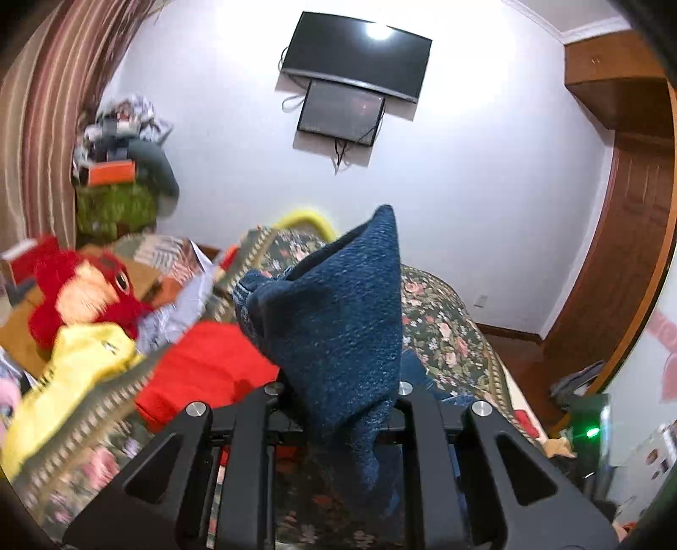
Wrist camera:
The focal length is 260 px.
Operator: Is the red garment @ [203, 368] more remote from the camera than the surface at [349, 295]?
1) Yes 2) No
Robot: 1
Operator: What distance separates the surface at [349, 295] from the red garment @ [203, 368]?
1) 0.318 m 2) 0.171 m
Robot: 1
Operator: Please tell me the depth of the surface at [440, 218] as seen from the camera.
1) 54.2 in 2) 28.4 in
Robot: 1
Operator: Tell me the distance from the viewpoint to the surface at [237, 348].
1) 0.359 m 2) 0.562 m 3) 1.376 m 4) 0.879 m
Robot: 1
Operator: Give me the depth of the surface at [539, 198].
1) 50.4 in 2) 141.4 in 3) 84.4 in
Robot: 1
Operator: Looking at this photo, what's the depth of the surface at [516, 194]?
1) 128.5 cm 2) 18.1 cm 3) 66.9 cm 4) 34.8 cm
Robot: 1
